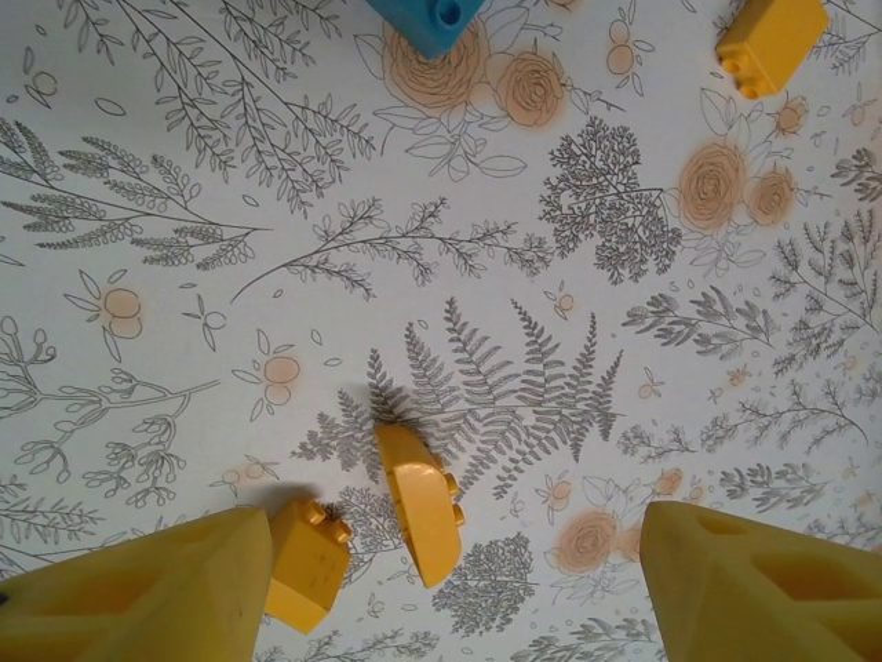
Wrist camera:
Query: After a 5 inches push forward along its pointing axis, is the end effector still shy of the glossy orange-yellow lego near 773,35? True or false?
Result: true
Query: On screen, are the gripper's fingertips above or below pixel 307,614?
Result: above
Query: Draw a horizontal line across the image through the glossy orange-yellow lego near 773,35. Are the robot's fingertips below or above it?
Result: below
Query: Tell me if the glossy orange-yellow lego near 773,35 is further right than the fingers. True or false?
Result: true
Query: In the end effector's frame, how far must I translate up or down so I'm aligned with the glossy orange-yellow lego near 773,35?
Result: 3.4 inches up
